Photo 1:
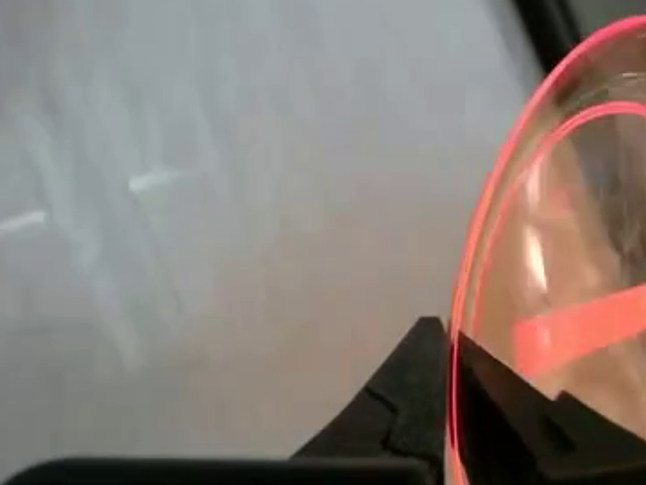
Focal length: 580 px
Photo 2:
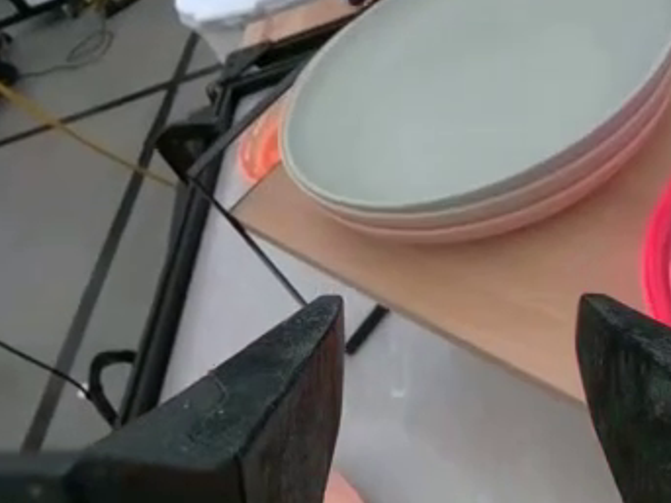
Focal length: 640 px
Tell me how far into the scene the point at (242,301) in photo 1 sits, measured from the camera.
18.5 centimeters

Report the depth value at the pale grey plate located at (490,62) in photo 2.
32.7 centimeters

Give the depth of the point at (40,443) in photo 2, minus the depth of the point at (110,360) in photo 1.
153.4 centimeters

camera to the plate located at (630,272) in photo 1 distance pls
15.1 centimeters

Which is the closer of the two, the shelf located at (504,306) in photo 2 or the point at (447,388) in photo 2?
the shelf located at (504,306) in photo 2

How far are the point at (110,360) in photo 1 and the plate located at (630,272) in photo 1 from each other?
14.6 centimeters

